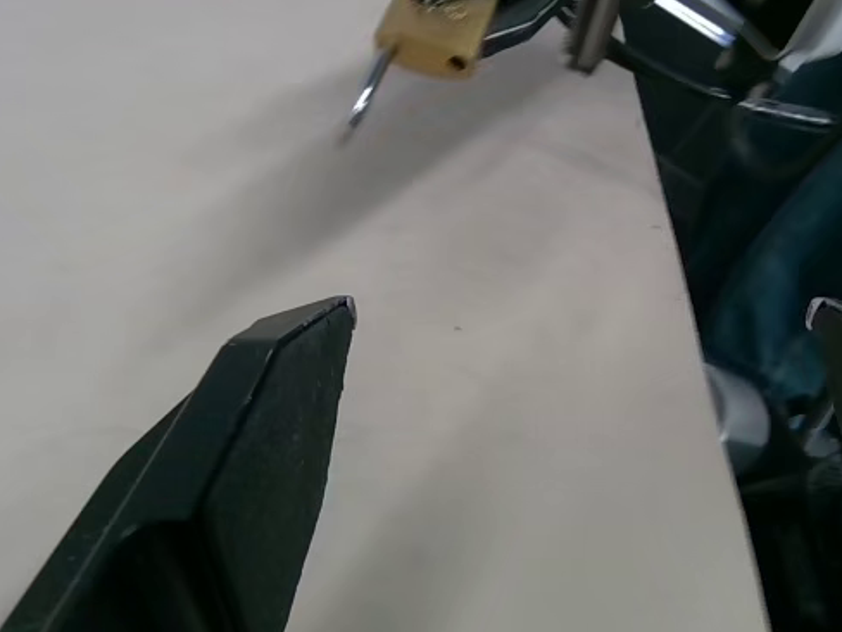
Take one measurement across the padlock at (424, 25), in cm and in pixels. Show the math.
True size ≈ 2.2 cm
Edge pixels: (383, 14), (481, 42)
Size in the image = √((481 - 383)² + (42 - 14)²) = 102 px
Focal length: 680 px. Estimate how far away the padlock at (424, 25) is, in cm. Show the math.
Distance = focal length · true size / size in the image = 680 · 2.2 / 102 = 14.7 cm
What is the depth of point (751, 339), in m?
0.864
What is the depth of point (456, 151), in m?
0.282
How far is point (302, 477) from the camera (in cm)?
8.1
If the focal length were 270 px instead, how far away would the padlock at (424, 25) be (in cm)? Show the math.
Distance = focal length · true size / size in the image = 270 · 2.2 / 102 = 5.8 cm
